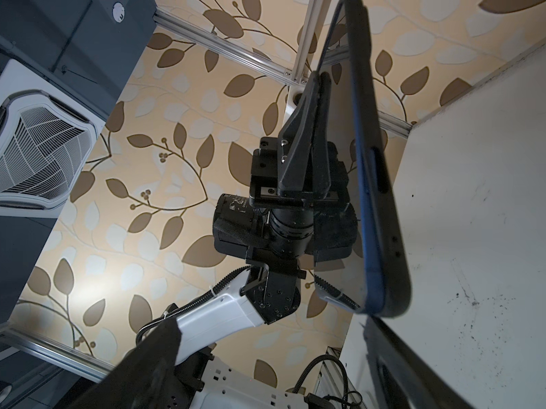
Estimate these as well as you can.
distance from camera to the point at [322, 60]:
15.9 centimetres.
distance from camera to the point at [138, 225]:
73.0 centimetres.
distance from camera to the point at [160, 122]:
76.6 centimetres.
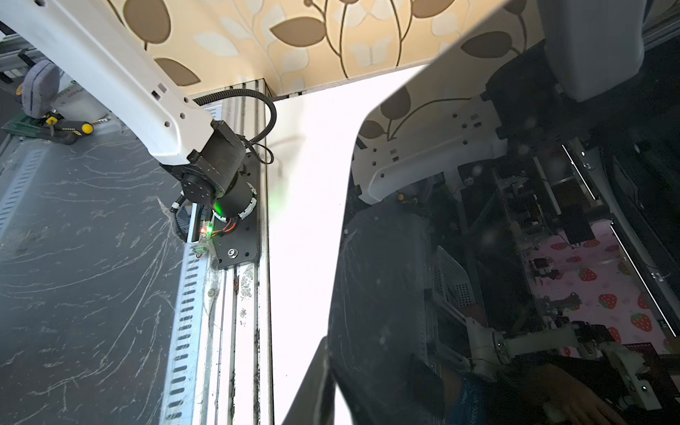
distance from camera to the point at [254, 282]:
40.4 centimetres.
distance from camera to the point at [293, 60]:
59.7 centimetres.
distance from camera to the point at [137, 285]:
43.1 centimetres.
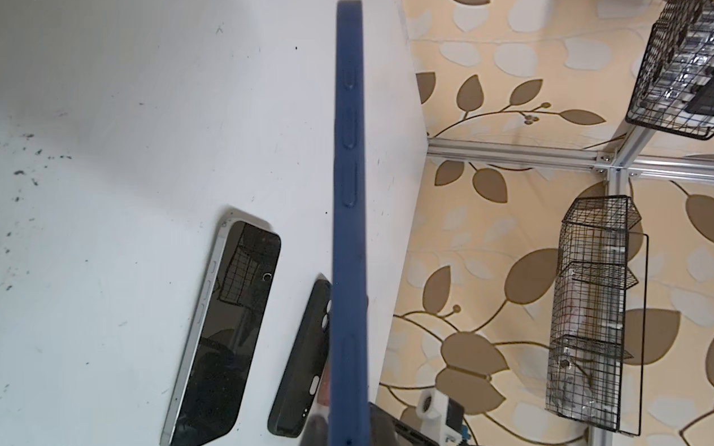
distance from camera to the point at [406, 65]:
64.0 centimetres.
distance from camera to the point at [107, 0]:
16.5 centimetres.
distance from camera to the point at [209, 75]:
22.7 centimetres.
